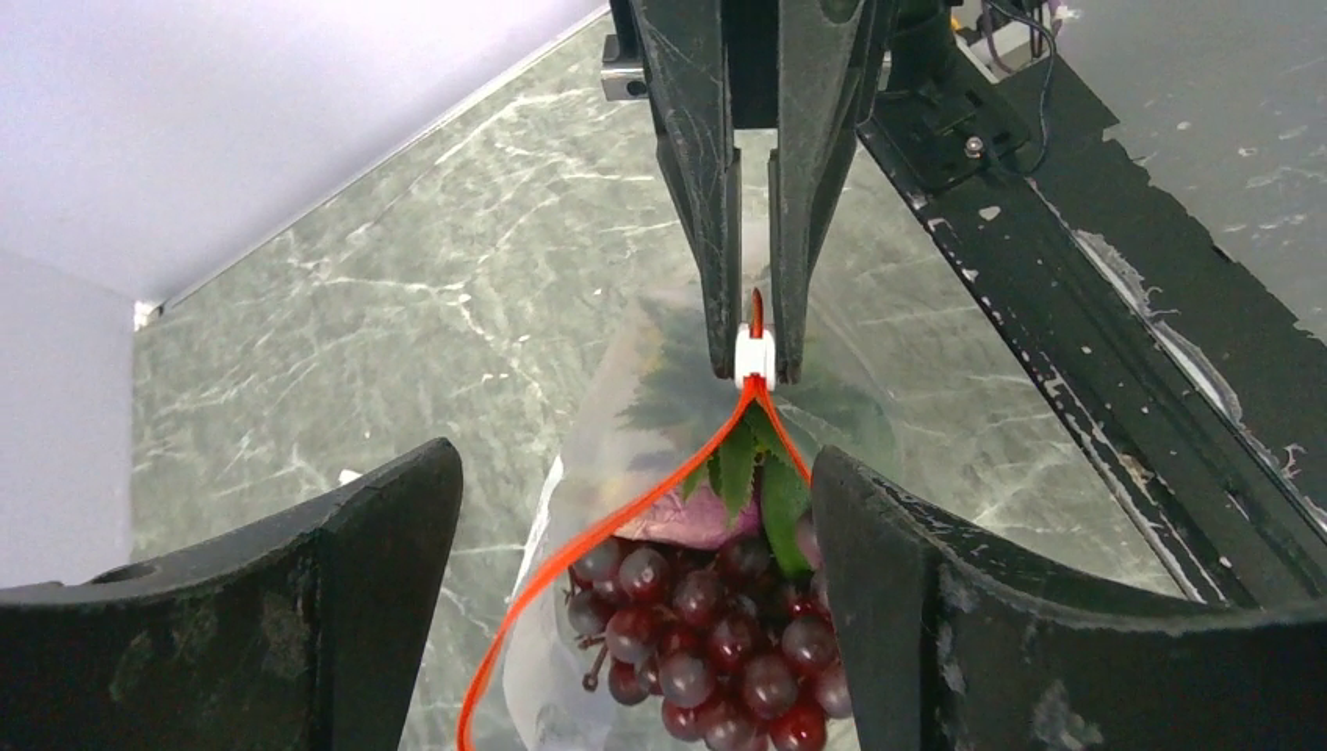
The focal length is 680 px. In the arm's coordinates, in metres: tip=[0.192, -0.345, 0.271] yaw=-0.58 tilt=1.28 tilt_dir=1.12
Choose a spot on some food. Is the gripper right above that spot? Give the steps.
Food: pixel (706, 629)
Spot straight below the gripper: (836, 568)
Gap right in the image ≈ -0.028 m
Gap up in the image ≈ -0.034 m
Image right, in the arm's axes = (cos(yaw), sin(yaw)) = (cos(-0.58), sin(-0.58)) = (0.836, -0.548)
Image up, in the arm's axes = (-sin(yaw), cos(yaw)) = (0.548, 0.836)
Move = gap right · image right + gap up · image up = -0.028 · (0.836, -0.548) + (-0.034) · (0.548, 0.836) = (-0.042, -0.013) m
Goal = tip + move = (0.192, -0.345) + (-0.042, -0.013) = (0.150, -0.358) m
Length of the move = √((-0.042)² + (-0.013)²) = 0.044 m
Lined up (within 0.02 m)? 0.044 ≥ 0.02, so no
